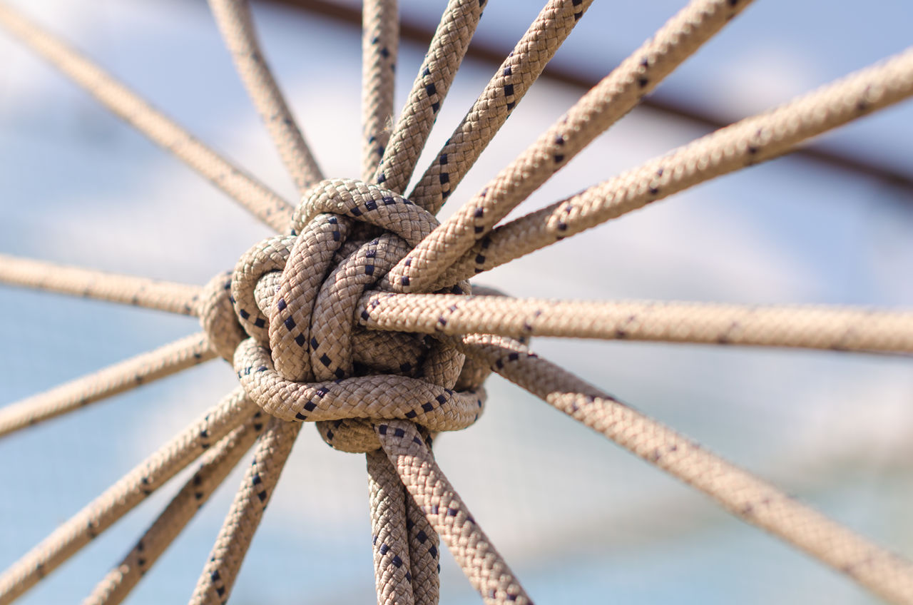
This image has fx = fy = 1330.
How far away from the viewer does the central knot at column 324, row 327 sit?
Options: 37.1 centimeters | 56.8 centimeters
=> 37.1 centimeters
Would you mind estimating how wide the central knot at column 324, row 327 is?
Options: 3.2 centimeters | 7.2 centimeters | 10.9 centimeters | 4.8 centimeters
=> 7.2 centimeters
